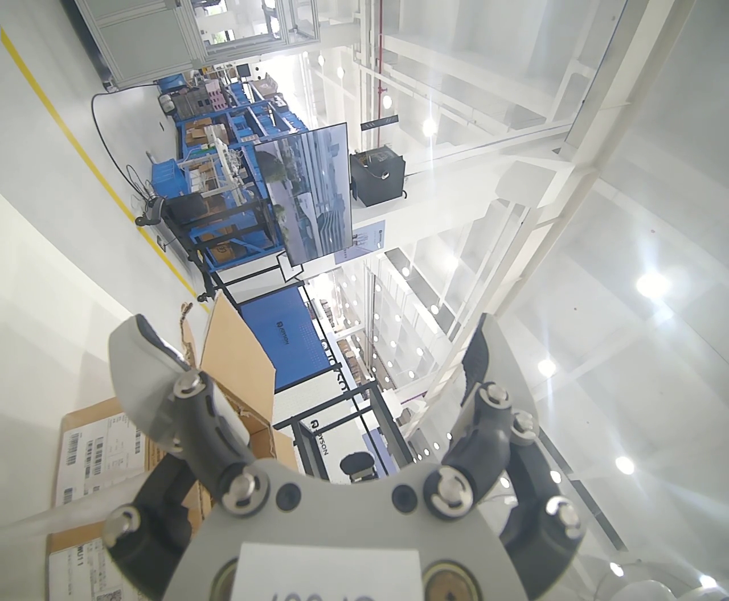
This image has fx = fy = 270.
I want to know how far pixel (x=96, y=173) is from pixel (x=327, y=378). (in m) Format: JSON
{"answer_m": 2.77}

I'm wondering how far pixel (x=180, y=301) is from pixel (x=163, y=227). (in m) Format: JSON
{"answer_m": 0.70}

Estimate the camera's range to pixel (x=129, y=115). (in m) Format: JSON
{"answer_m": 2.45}

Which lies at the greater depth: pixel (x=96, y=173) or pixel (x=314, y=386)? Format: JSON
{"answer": "pixel (x=314, y=386)"}

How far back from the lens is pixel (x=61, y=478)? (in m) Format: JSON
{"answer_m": 0.25}

